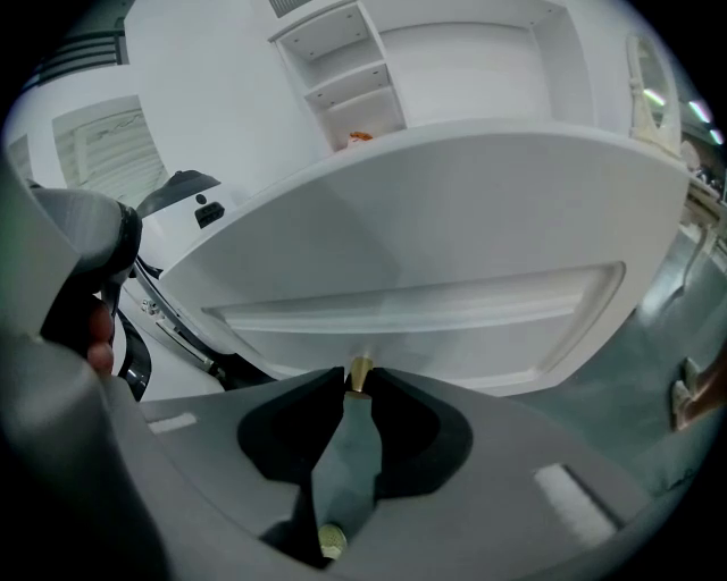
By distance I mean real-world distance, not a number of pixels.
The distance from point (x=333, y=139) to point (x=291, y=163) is 26cm.
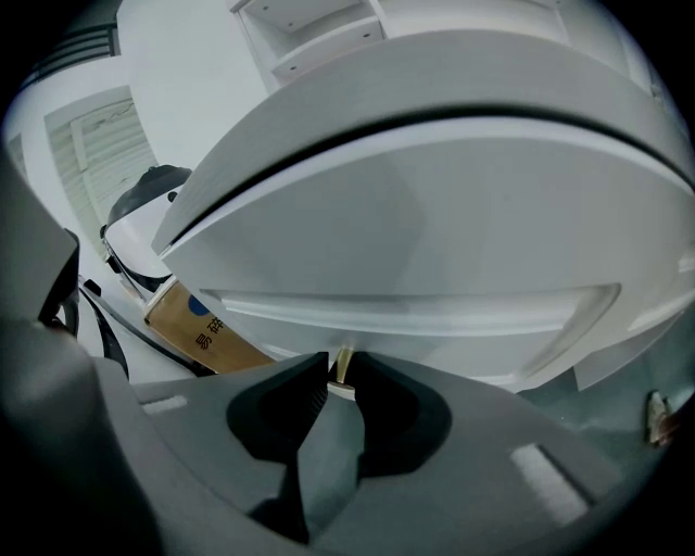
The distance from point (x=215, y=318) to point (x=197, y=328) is 6cm.
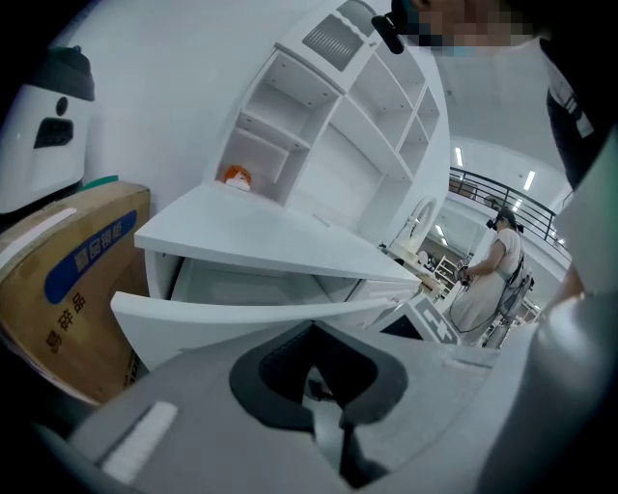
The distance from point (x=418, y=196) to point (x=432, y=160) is 40cm.
